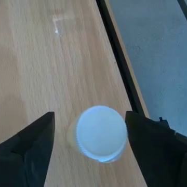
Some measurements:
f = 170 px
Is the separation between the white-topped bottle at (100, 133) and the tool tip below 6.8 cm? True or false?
True

